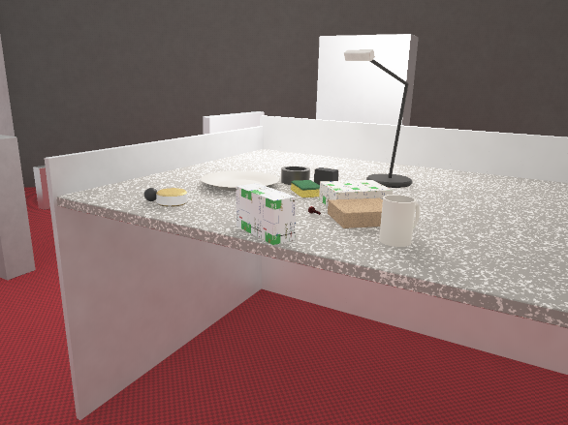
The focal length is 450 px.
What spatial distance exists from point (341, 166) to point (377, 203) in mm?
714

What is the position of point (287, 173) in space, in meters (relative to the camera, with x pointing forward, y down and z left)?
(1.525, -0.132, -0.012)

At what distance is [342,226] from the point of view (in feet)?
3.61

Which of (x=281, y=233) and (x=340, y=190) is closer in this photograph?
(x=281, y=233)

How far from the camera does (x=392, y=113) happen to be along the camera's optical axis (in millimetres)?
2796

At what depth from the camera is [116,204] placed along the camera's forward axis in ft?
4.09

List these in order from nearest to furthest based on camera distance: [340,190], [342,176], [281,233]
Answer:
[281,233] → [340,190] → [342,176]

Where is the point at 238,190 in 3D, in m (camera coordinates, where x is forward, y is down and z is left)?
(1.056, -0.053, 0.106)

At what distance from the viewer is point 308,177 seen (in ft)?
5.08

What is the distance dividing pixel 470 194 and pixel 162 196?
97.6cm

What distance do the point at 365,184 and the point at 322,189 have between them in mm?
127

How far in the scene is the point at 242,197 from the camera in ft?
3.43

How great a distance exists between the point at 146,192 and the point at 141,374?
864mm

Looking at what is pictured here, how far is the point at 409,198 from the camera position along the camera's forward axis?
1.01 meters

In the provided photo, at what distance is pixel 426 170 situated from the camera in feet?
6.02

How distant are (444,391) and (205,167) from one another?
1.26m

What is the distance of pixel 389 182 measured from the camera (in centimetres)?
152.7

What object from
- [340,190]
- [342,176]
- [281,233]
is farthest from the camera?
[342,176]

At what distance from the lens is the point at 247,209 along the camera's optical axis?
103.7 cm

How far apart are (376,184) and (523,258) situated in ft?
1.53

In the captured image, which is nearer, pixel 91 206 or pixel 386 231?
pixel 386 231

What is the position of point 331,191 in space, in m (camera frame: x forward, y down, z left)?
(1.241, -0.059, -0.130)
